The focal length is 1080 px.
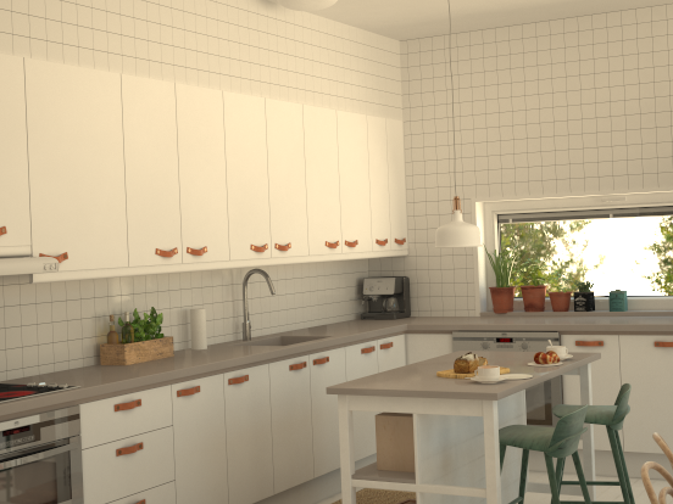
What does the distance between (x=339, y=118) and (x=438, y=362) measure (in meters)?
2.09

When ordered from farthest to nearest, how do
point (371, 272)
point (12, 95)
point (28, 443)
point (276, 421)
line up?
point (371, 272) → point (276, 421) → point (12, 95) → point (28, 443)

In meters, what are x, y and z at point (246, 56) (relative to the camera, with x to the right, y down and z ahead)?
(-0.50, -1.09, 6.03)

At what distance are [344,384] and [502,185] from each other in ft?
9.71

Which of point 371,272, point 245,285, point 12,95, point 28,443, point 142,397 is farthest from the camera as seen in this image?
point 371,272

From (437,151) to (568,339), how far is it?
1749 millimetres

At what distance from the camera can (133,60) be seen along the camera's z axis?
522cm

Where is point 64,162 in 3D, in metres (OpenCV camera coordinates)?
(-1.19, -0.39, 4.79)

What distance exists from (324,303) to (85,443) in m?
2.96

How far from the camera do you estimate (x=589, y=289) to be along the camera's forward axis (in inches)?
279

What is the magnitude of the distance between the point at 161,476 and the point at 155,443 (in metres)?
0.16

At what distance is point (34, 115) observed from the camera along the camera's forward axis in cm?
465

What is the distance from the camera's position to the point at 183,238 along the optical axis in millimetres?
5493

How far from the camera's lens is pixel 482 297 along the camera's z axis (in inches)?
294

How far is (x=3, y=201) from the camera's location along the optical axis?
4.49 meters

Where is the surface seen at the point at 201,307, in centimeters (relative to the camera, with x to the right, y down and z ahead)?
(-76, 31, 615)

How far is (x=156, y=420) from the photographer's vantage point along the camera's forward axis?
16.2ft

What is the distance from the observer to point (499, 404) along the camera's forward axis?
5321 millimetres

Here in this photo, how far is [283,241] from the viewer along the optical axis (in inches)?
247

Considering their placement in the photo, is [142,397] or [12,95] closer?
[12,95]

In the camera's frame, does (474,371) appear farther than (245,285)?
No

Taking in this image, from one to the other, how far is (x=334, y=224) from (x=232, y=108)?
122 centimetres

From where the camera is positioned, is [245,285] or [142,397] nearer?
[142,397]
